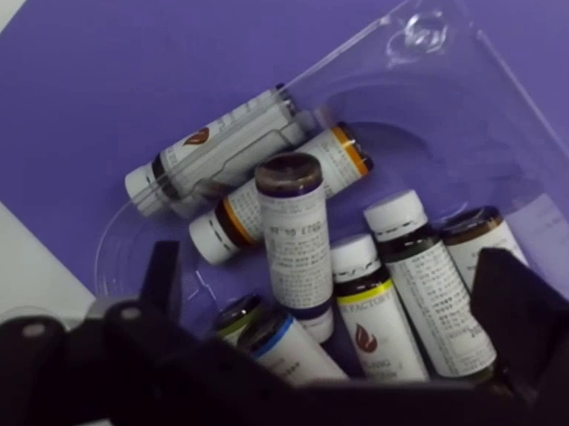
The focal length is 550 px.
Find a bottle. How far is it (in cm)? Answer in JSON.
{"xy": [428, 283], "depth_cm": 21.0}
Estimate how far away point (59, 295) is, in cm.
26.3
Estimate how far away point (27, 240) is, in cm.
26.4
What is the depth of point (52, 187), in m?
0.258
